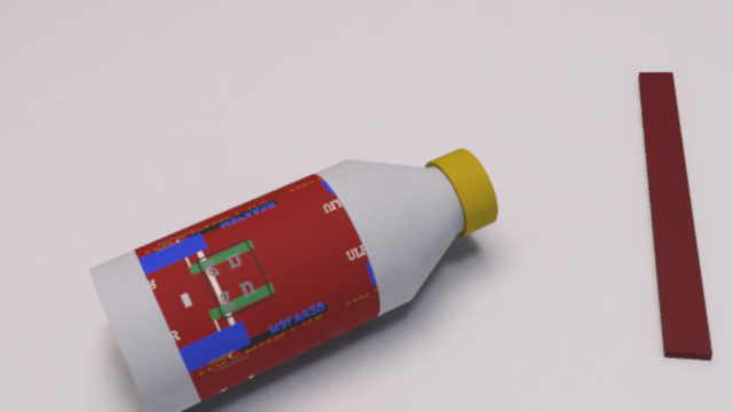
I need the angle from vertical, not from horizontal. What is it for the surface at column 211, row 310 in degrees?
about 46 deg
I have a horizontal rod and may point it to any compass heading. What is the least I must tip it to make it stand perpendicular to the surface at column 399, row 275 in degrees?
about 11 deg
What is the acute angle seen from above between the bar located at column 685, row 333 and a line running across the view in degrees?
about 81 deg
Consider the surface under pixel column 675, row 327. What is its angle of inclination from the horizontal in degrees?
about 0 deg
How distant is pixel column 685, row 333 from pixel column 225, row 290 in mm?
about 153 millimeters
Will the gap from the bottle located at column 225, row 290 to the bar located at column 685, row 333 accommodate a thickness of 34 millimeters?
yep
